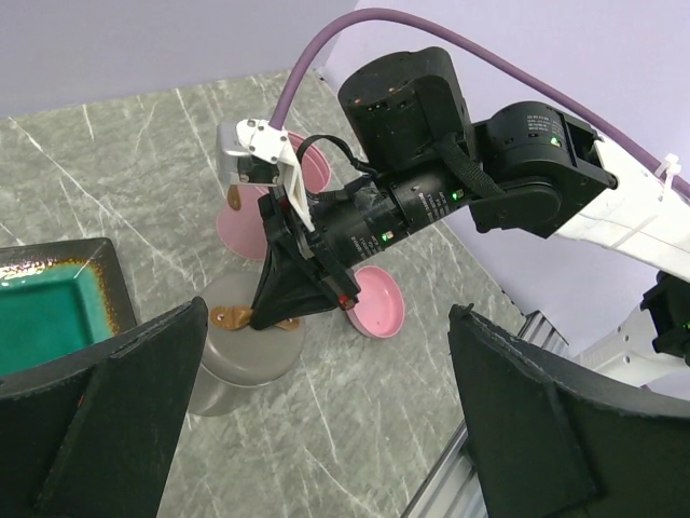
I need to know which of point 170,201 and point 528,423 is farther from the camera. Answer in a sentence.
It would be point 170,201.
I need to know which of point 501,490 and point 549,435 is farther from the camera. Answer in a sentence.
It would be point 501,490.
I need to know which of point 106,164 and point 546,19 is farther from the camera. Answer in a sentence.
It would be point 546,19.
What's the straight distance from point 546,19 over to point 549,435? Tell me briefly.
approx 30.3 inches
How far is point 528,423 located from point 84,233? Answer in a sentence.
That's roughly 21.8 inches.
I'd like to know the distance between point 501,490 and point 106,164. Tell me briefly.
Straight line: 24.3 inches.
Find the distance between point 84,233 and the camera. Tell me briefly.
Roughly 20.0 inches from the viewpoint.
